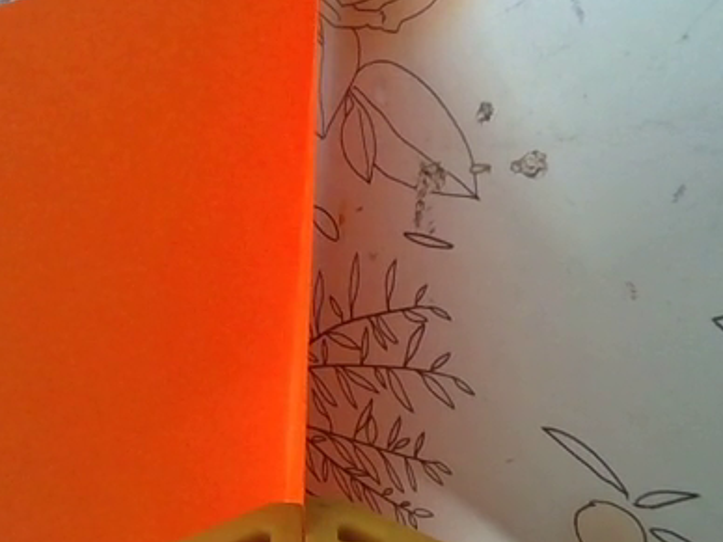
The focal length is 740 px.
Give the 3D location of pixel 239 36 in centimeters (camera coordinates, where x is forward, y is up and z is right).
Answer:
(9.9, 3.2, -1.7)

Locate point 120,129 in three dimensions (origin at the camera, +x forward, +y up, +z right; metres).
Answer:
(0.097, 0.019, -0.033)

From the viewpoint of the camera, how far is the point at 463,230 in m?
0.098

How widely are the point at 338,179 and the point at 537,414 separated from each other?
4.4cm

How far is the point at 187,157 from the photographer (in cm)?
9.9

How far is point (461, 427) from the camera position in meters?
0.102

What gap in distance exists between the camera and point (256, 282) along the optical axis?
10.2cm

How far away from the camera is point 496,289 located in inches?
3.79

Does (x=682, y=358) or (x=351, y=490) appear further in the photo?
(x=351, y=490)

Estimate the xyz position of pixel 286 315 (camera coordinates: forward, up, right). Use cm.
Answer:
(10.2, -0.6, -1.1)

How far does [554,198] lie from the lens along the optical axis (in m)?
0.090

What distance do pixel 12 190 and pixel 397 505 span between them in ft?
0.235

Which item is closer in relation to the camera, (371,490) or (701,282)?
(701,282)

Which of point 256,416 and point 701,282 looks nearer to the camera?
point 701,282

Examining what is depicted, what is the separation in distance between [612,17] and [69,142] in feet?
0.226

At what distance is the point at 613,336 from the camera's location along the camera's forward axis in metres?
0.087

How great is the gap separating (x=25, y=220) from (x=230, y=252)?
0.092 ft

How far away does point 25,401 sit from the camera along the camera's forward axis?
0.099 metres

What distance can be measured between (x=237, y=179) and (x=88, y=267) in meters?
0.024

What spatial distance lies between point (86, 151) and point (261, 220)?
2.5 cm

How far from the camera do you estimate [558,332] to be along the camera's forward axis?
0.092m
